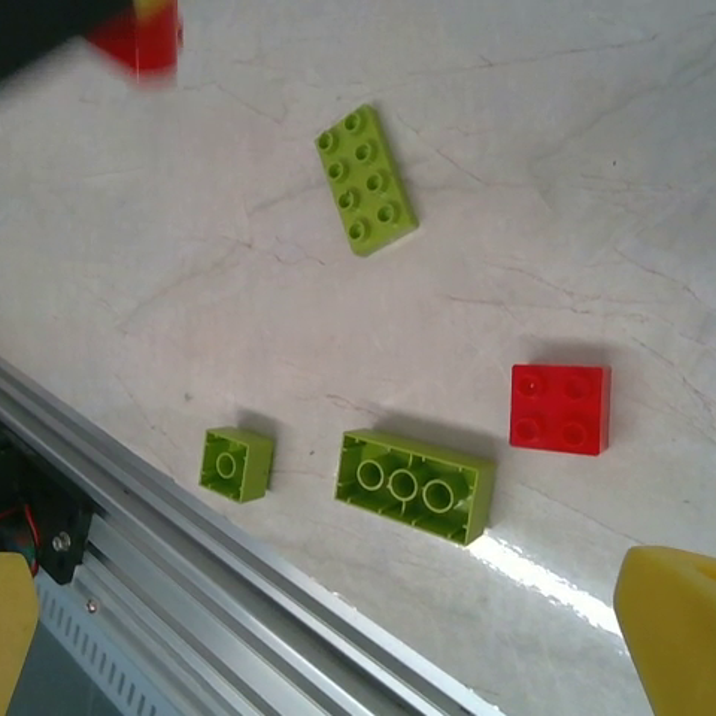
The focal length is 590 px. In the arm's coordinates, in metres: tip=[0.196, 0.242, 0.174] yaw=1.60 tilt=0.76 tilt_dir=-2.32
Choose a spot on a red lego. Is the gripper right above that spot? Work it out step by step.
Red lego: pixel (561, 402)
Where the gripper would land: (560, 463)
Gap right in the picture ≈ 0.006 m
Gap up in the picture ≈ 0.025 m
Picture right, in the arm's axes = (cos(yaw), sin(yaw)) = (cos(1.60), sin(1.60)) = (-0.029, 1.000)
Picture up, in the arm's axes = (-sin(yaw), cos(yaw)) = (-1.000, -0.029)
Move = gap right × picture right + gap up × picture up = 0.006 × (-0.029, 1.000) + 0.025 × (-1.000, -0.029) = (-0.025, 0.005) m
New position = tip + move = (0.196, 0.242) + (-0.025, 0.005) = (0.171, 0.247) m
Distance to move = √((-0.025)² + 0.005²) = 0.025 m
Lined up (within 0.02 m)? 0.025 ≥ 0.02, so no
